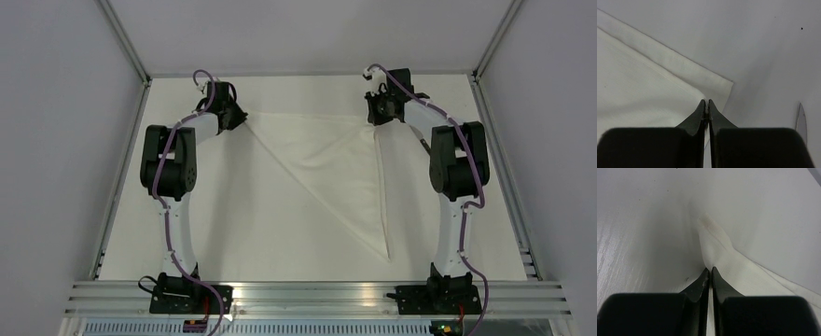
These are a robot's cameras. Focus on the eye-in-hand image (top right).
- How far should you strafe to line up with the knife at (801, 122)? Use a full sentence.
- With respect to the gripper tips, the lateral displacement of the knife at (801, 122) is 12.5 cm right.
